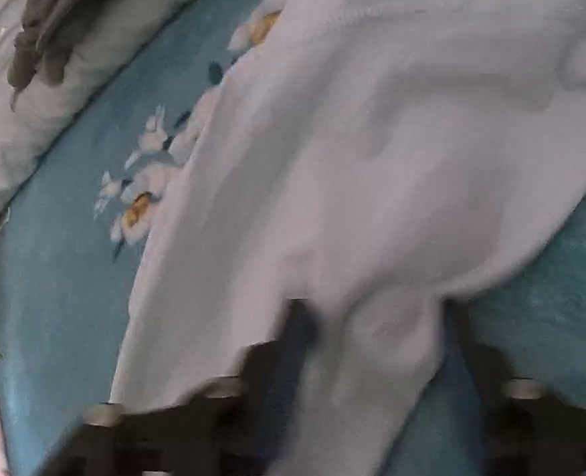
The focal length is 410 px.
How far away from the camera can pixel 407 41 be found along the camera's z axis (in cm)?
12.3

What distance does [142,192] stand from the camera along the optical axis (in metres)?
0.25

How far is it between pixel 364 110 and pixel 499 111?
4.7 cm

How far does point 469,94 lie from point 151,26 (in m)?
0.27

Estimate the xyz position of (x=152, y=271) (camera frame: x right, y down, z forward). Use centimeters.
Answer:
(-5.7, 1.4, 15.7)

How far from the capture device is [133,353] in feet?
0.51

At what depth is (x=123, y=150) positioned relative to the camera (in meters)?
0.28

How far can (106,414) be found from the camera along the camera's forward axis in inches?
3.06

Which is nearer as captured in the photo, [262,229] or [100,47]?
[262,229]

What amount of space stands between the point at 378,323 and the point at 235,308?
0.06m

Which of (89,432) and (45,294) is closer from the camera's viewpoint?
(89,432)

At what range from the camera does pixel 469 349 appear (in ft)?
0.29

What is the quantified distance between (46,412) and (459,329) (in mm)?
326

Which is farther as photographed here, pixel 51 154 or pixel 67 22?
pixel 51 154

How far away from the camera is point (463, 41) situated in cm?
11.6

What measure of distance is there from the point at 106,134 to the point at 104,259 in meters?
0.11

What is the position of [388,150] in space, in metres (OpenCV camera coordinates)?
(0.032, -0.029, 0.131)

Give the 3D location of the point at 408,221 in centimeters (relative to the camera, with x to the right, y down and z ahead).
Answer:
(3.6, -0.5, 12.3)

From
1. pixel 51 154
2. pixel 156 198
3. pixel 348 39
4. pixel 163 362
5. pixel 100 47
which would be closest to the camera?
pixel 348 39

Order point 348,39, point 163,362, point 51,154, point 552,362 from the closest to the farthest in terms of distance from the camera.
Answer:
point 552,362, point 348,39, point 163,362, point 51,154

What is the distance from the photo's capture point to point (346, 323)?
0.13m

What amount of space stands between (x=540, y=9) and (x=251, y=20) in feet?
0.60

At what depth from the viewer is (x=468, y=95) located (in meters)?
0.12
